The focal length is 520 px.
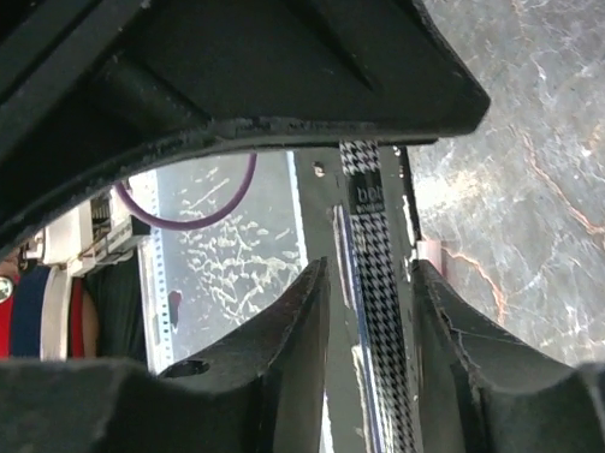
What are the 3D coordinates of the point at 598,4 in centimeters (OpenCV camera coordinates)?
(12.4, -9.4, 19.9)

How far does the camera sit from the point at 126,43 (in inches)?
3.45

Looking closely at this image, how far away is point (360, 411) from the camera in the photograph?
354mm

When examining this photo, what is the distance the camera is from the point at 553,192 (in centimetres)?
22.3

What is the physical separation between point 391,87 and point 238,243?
39.8 centimetres

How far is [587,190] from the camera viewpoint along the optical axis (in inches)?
8.20

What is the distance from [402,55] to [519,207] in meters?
0.149

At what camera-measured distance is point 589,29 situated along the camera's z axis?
0.203m

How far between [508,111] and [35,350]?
0.960 meters

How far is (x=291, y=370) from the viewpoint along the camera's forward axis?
0.077 meters

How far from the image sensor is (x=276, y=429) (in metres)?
0.065

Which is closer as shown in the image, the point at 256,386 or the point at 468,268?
the point at 256,386

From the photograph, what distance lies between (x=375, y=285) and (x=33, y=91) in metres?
0.087

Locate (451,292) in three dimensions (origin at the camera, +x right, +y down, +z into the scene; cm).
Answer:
(3.3, 1.5, 11.2)

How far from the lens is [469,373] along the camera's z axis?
6.8 cm

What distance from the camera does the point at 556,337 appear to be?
0.225 meters

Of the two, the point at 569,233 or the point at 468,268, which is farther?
the point at 468,268

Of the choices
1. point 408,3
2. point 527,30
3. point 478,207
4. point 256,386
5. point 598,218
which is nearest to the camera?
point 256,386

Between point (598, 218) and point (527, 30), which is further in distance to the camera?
point (527, 30)

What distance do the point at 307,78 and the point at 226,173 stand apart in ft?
1.393

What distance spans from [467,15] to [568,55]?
0.219 ft

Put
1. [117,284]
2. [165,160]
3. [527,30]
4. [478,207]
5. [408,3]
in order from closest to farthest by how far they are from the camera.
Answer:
1. [165,160]
2. [408,3]
3. [527,30]
4. [478,207]
5. [117,284]

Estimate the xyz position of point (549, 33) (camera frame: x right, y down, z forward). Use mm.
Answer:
(112, -88, 220)
